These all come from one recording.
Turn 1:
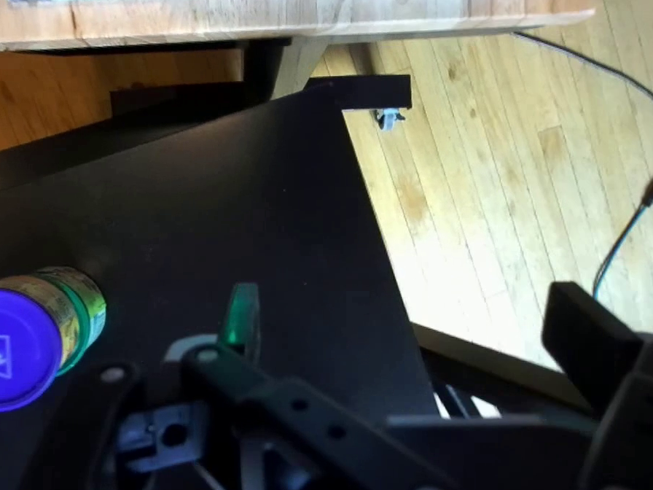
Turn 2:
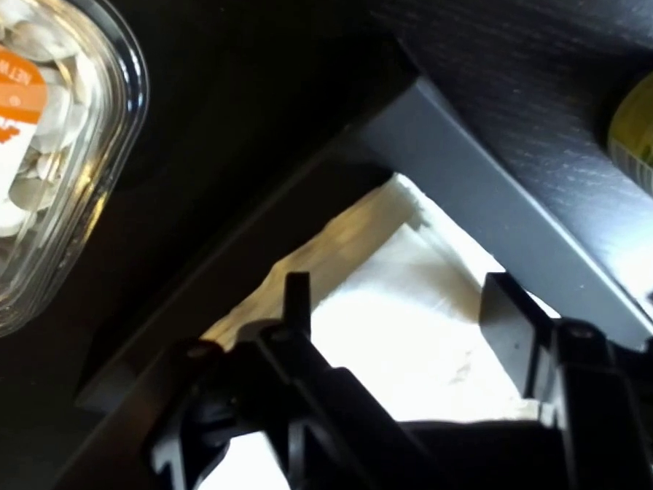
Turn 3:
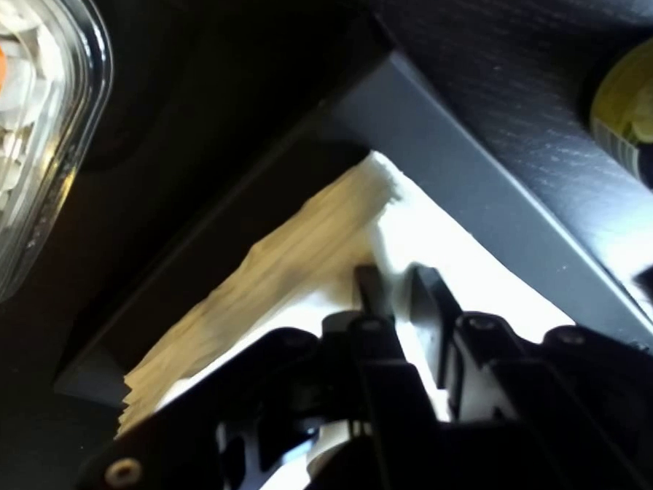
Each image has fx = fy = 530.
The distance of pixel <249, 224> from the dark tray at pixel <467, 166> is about 9 centimeters.
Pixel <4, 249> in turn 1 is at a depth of 48 centimeters.
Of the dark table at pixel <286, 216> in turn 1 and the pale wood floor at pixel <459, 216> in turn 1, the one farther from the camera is the pale wood floor.
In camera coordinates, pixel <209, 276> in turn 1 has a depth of 51 centimeters.
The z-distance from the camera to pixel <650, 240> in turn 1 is 143 centimeters.
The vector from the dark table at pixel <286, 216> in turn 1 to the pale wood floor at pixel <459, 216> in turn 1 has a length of 91 centimeters.
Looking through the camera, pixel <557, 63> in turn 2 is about 22 centimeters away.
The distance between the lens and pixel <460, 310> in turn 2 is 20 centimeters.
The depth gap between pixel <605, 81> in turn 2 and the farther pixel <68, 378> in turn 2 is 8 centimeters.
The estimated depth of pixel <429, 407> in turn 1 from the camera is 55 centimeters.
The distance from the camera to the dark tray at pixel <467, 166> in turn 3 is 21 centimeters.
